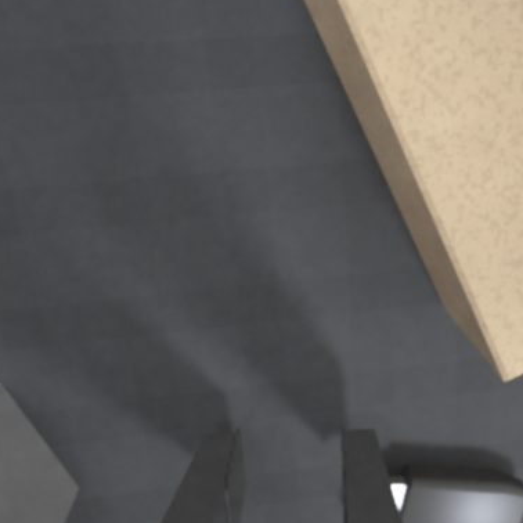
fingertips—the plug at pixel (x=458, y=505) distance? It's 1.5 inches.
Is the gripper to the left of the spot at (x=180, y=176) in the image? no
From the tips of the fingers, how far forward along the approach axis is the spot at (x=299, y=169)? About 0.5 inches along the axis.
